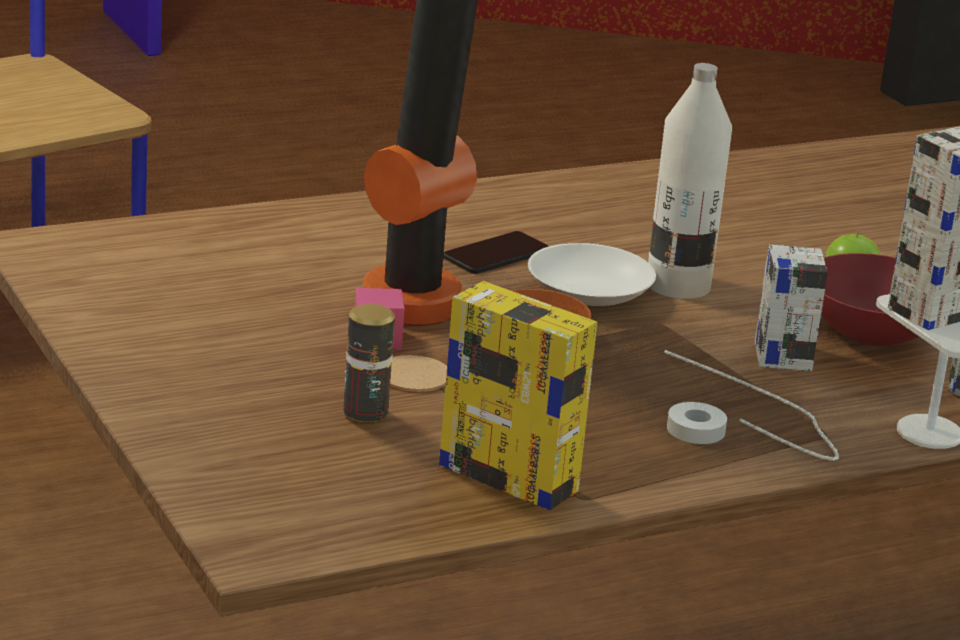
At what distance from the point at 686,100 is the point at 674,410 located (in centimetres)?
46.9

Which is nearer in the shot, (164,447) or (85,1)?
(164,447)

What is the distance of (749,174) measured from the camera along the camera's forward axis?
11.574ft

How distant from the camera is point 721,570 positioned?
3.821 m

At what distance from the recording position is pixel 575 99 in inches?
229.57

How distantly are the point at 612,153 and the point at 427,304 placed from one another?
262.4cm

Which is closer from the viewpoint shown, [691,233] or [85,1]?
[691,233]

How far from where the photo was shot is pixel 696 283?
309.1 centimetres

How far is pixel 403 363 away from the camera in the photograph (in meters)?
2.844

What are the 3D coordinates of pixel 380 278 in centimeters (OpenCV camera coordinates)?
(-12.8, -5.4, 299.3)

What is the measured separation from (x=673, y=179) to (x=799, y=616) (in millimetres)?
980

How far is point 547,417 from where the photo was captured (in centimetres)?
251.3

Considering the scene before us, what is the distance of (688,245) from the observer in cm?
306.2

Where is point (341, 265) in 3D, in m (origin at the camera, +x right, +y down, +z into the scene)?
(-0.186, -0.073, 3.105)

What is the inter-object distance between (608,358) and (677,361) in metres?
0.088

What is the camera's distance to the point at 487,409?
2.559m

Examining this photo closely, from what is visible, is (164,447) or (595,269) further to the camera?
(595,269)
